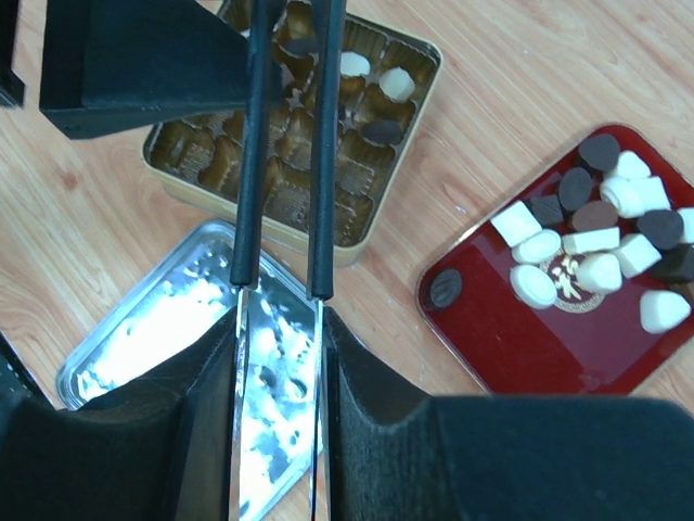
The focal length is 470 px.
Operator: How far do the arm's fingertips sit from the glossy red tray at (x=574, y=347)?
[1] 21.6 centimeters [2] 31.2 centimeters
Robot: 2
Operator: From the fingertips, how far forward (along the gripper axis) is the chocolate at (x=596, y=216)?
[1] 37.3 centimeters [2] 18.1 centimeters
Robot: 2
Operator: Horizontally speaking, is the chocolate at (x=596, y=216) right of the tool tip?
[1] Yes [2] No
Robot: 1
